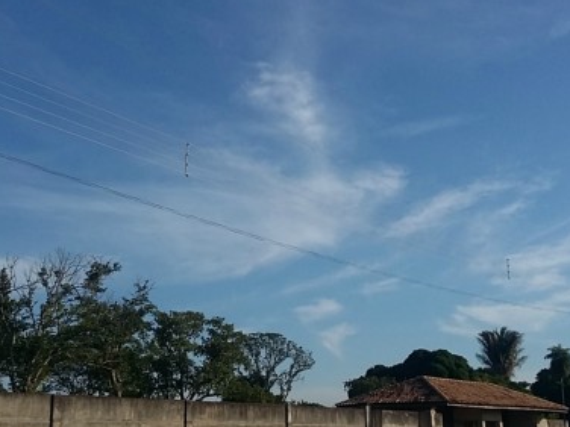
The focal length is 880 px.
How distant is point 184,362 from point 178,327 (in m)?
2.19

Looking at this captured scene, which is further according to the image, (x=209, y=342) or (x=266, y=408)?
(x=209, y=342)

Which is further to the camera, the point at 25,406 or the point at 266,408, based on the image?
the point at 266,408

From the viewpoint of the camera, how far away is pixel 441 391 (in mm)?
39144

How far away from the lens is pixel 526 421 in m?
42.8

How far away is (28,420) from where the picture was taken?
66.1 ft

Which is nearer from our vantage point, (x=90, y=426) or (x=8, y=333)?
(x=90, y=426)

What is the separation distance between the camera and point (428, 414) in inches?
1299

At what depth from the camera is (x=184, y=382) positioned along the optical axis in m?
54.7

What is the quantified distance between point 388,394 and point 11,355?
1775cm

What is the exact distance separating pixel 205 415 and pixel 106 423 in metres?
3.45

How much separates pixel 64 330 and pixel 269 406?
61.2 ft

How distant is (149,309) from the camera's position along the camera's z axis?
1924 inches

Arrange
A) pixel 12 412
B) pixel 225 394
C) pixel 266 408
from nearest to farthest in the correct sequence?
pixel 12 412, pixel 266 408, pixel 225 394

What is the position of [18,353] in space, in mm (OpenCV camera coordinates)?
(-12407, 6542, 41019)

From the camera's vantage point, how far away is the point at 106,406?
71.5ft

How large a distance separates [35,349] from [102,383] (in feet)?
21.6

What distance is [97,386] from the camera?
1833 inches

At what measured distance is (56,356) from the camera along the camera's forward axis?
138ft

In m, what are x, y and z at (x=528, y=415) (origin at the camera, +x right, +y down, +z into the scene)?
(12.01, 9.99, 43.35)

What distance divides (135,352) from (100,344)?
14.2 feet

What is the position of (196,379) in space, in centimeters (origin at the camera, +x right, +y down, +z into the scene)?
(-554, 1037, 5491)

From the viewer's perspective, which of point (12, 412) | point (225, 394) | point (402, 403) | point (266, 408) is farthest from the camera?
point (225, 394)
